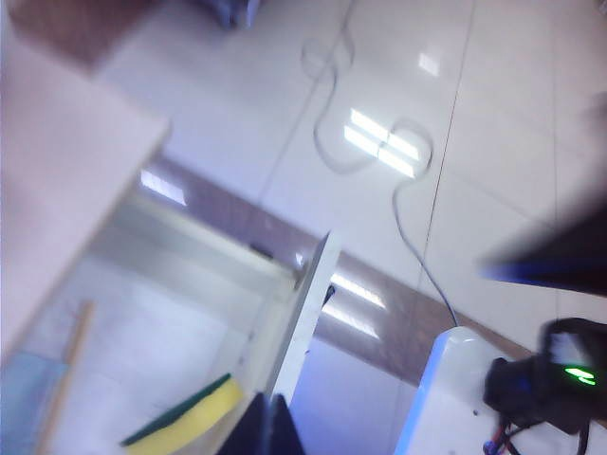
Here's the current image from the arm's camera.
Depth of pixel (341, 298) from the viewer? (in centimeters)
131

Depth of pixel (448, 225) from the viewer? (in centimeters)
164

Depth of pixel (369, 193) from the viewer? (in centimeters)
155

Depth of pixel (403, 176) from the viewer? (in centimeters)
166

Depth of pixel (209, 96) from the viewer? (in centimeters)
146

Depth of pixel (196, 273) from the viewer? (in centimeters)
57

